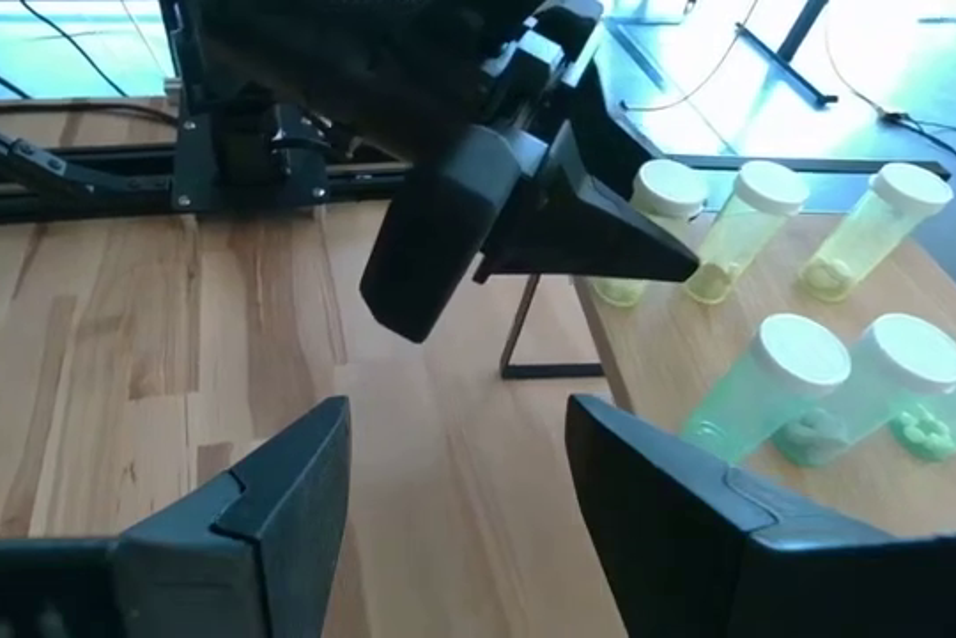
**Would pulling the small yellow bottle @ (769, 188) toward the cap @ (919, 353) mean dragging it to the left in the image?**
no

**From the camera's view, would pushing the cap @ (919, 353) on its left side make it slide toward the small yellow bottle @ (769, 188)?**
no

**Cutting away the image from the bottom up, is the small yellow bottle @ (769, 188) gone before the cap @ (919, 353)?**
no

